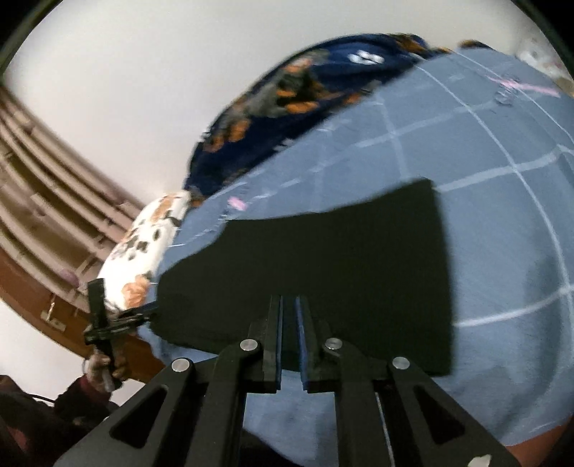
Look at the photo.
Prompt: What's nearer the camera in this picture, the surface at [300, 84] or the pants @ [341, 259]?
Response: The pants @ [341, 259].

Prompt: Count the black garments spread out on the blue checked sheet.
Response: Just one

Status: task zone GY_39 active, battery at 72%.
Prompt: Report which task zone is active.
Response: The active task zone is GY_39.

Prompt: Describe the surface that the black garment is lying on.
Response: It is lying on a bed covered with a blue sheet that has a pale checked pattern.

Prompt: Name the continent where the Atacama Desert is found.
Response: The Atacama Desert is in South America.

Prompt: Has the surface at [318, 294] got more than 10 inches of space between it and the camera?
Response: No.

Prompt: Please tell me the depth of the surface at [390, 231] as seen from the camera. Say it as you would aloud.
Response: Seven inches.

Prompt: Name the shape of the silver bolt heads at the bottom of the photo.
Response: Round

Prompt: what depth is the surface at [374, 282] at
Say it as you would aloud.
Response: Seven inches.

